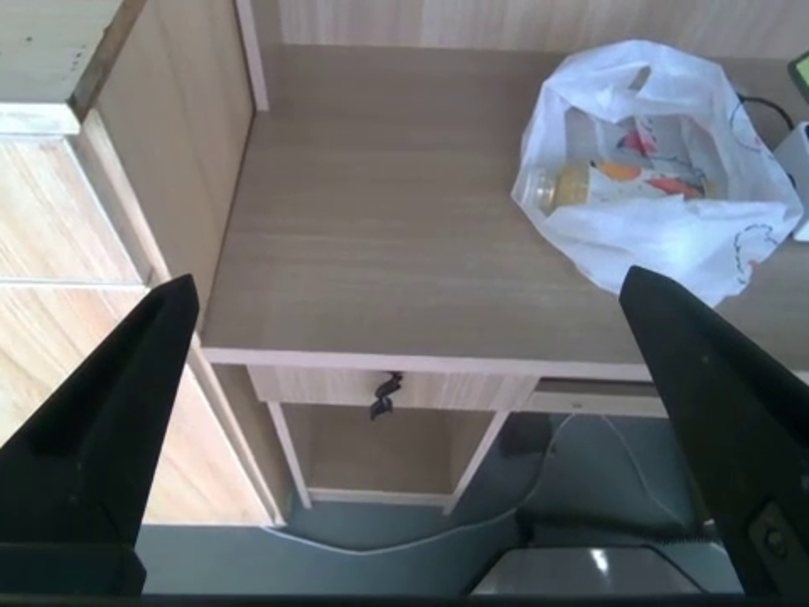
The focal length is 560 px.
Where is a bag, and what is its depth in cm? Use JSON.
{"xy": [637, 107], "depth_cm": 61.4}
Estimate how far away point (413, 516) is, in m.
1.09
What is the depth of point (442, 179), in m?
0.61
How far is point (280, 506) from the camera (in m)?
1.00
